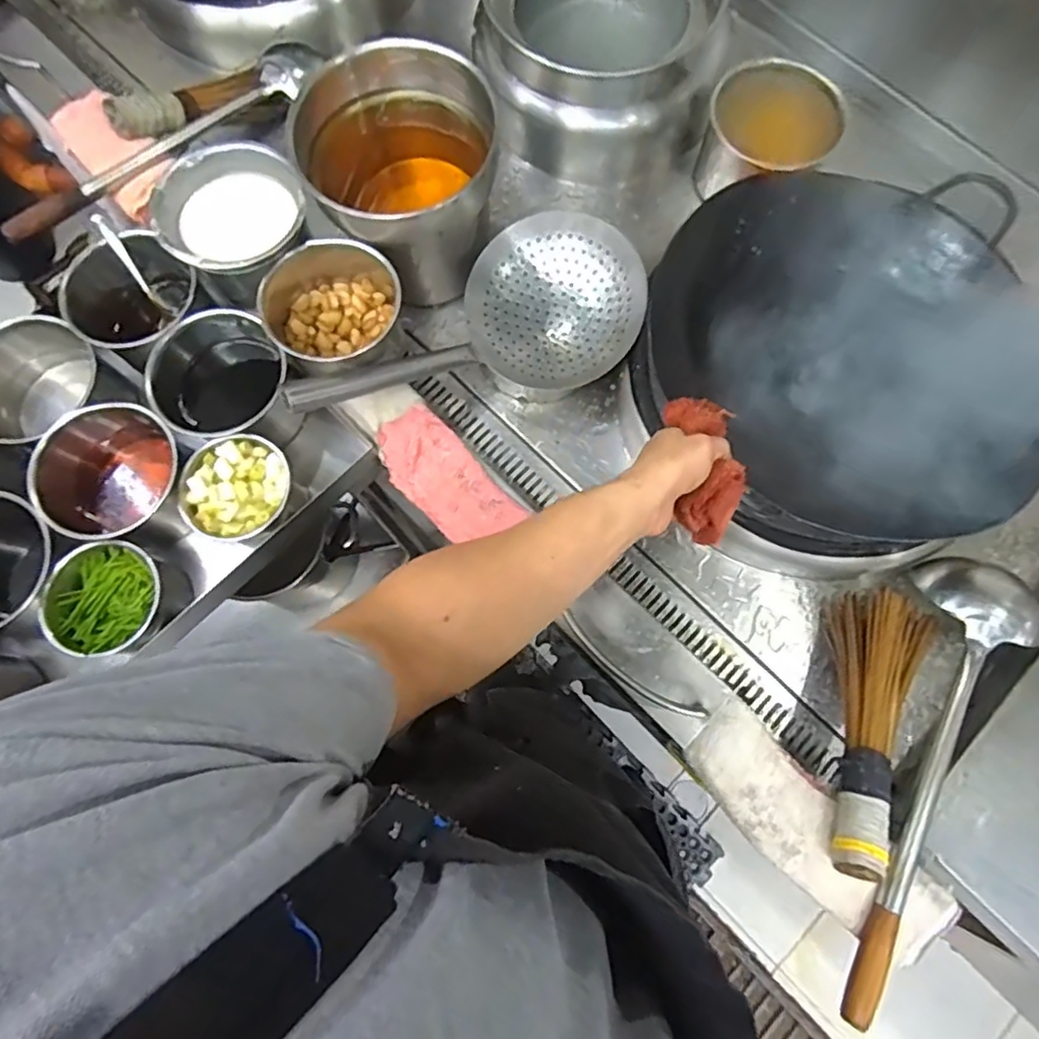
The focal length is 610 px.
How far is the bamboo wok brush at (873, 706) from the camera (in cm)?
65.0
